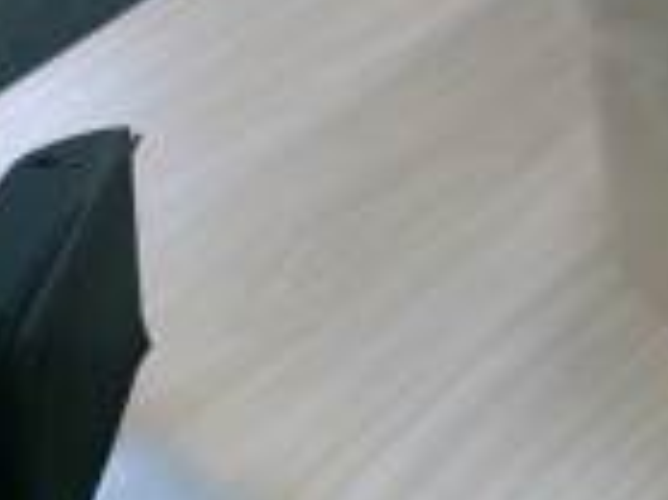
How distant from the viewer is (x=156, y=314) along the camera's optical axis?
357mm

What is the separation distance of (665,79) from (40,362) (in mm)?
172

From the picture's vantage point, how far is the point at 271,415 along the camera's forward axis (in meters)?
0.33

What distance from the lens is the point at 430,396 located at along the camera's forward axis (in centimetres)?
31.9

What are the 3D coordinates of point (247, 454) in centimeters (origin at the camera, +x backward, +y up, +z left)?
(-32.2, -6.1, 2.6)

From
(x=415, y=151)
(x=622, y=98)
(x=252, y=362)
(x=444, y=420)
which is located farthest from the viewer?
(x=415, y=151)

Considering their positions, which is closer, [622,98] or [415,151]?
[622,98]

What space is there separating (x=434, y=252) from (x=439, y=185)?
28mm

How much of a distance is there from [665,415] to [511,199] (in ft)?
0.29

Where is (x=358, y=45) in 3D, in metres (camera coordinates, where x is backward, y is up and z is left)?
(-0.408, 0.081, -0.010)

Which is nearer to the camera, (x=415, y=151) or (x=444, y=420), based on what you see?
(x=444, y=420)

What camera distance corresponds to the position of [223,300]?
0.35m

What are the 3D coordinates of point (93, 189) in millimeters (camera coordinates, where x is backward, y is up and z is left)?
(-89, 5, 21)

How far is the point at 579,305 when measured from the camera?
325mm

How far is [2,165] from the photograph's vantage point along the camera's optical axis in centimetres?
41.3

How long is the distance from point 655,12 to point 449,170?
0.535 ft

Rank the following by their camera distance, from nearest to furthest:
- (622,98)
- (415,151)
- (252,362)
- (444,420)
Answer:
(622,98) < (444,420) < (252,362) < (415,151)

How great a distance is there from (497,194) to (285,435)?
0.11m

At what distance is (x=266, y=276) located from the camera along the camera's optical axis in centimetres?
35.6

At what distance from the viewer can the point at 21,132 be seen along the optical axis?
1.384ft

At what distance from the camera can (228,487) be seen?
0.32 metres

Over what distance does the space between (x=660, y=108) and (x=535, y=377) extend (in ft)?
0.38
